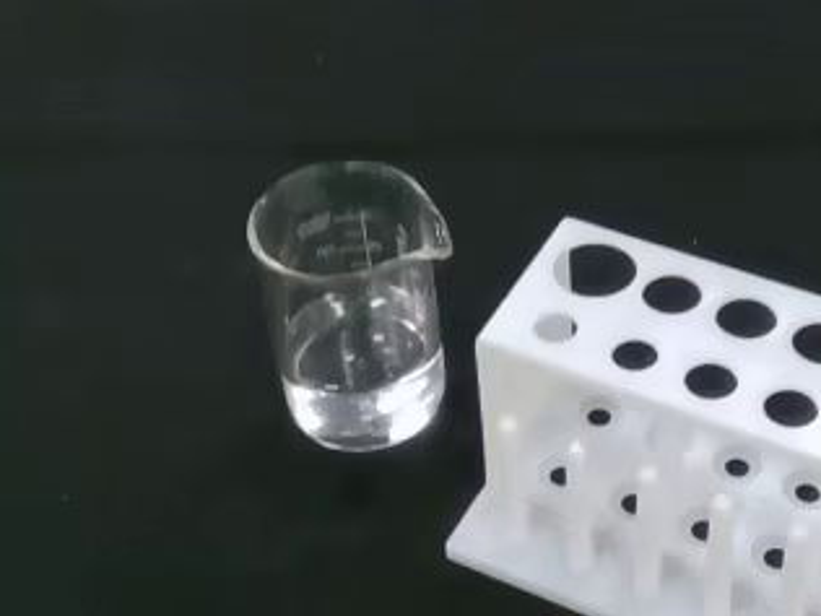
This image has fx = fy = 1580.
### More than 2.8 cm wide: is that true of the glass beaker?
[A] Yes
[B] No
A

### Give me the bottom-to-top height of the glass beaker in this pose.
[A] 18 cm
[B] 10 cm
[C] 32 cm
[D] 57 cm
B

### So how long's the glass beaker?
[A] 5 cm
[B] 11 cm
B

